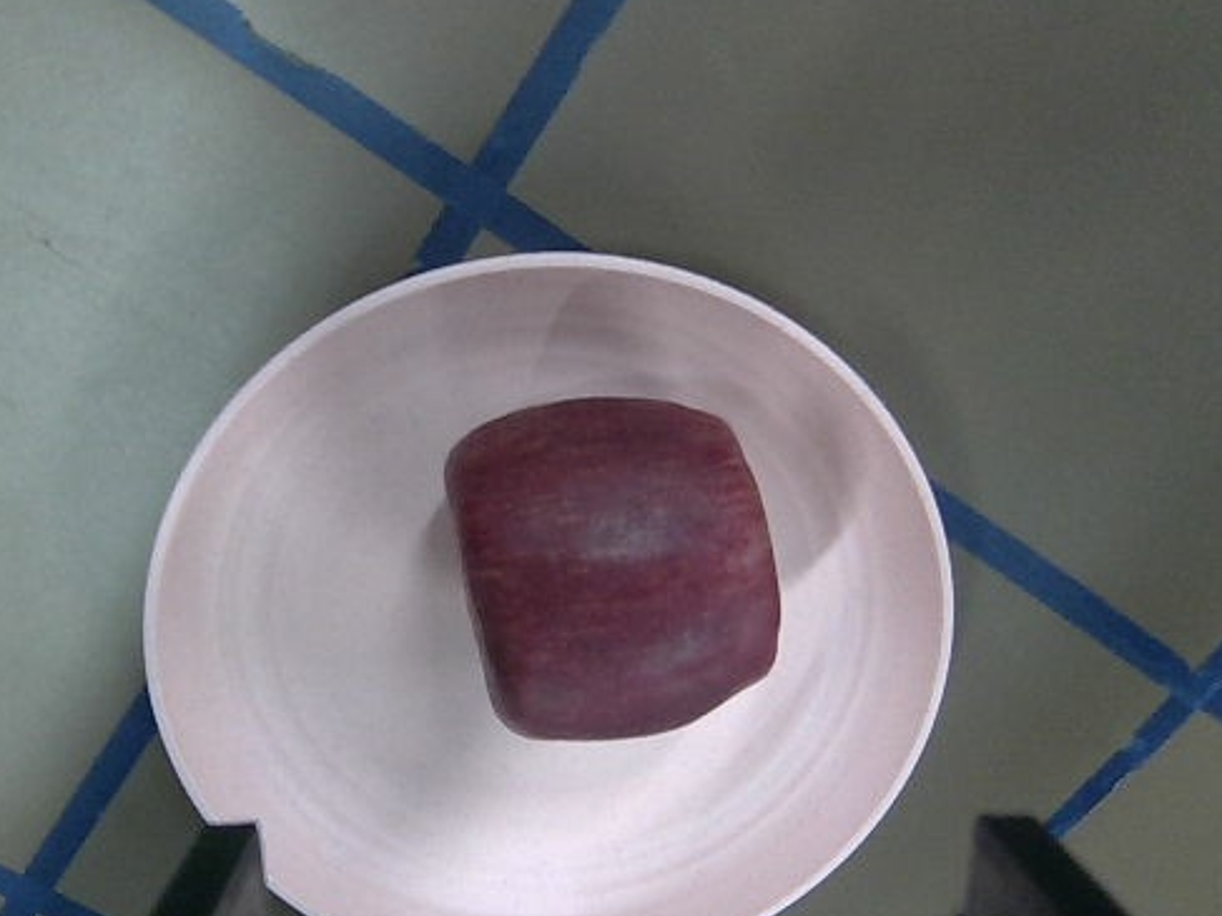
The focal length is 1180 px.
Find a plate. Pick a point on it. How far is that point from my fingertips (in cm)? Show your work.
Where the fingertips would meet: pixel (611, 852), depth ~ 15.9 cm
Plate: pixel (465, 846), depth ~ 33.1 cm
Forward = object depth - fingertip depth = 33.1 - 15.9 = 17.2 cm
Right of the fingertips ~ -2.9 cm
Down from the fingertips ~ 4.0 cm
Total distance = sqrt(forward**2 + right**2 + down**2) = sqrt(17.2**2 + (-2.9)**2 + 4.0**2) = 17.9 cm
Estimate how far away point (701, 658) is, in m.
0.240
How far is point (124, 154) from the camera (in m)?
0.266
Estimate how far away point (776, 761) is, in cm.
32.2
